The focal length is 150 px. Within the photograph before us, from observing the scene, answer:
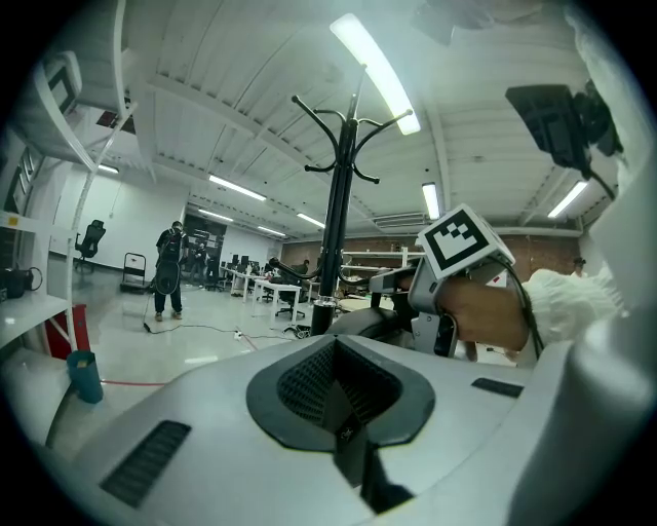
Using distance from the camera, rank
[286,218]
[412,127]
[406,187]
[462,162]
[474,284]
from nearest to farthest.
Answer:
[474,284] < [412,127] < [462,162] < [406,187] < [286,218]

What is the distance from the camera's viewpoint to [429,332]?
14.3 centimetres

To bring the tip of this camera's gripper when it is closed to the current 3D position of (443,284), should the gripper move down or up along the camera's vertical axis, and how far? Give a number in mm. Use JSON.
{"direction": "up", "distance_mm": 31}

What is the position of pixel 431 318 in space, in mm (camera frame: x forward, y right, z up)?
(143, 108, -62)

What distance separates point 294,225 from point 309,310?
2.767m

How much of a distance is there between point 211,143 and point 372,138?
254.1 centimetres

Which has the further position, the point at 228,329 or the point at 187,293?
the point at 187,293

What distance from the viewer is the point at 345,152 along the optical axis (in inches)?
14.52

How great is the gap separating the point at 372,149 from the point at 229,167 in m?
2.729

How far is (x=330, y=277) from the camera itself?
34.7 cm

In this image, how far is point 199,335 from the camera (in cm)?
162.5

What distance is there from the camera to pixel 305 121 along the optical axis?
1550 mm

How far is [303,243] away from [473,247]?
484.0 centimetres

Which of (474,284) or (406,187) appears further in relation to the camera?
(406,187)

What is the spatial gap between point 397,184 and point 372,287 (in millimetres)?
2986

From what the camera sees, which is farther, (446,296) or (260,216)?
(260,216)

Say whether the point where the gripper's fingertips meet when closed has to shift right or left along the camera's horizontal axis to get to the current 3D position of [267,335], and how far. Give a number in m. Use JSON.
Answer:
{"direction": "left", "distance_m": 0.996}

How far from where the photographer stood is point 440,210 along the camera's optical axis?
279.1 centimetres

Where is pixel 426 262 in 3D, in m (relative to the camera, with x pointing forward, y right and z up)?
(0.150, 0.102, -0.001)

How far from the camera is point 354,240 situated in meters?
4.813

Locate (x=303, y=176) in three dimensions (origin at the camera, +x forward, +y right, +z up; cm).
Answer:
(271.7, -51.7, 162.5)

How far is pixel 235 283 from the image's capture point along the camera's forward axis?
4387mm

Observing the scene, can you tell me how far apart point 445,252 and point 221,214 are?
5730 millimetres

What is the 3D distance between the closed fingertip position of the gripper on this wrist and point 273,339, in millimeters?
2442

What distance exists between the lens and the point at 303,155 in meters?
2.176

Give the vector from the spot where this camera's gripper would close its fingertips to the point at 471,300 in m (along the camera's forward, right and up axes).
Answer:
(0.012, 0.135, 0.014)

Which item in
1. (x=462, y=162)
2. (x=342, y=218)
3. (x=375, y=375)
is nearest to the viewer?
(x=375, y=375)
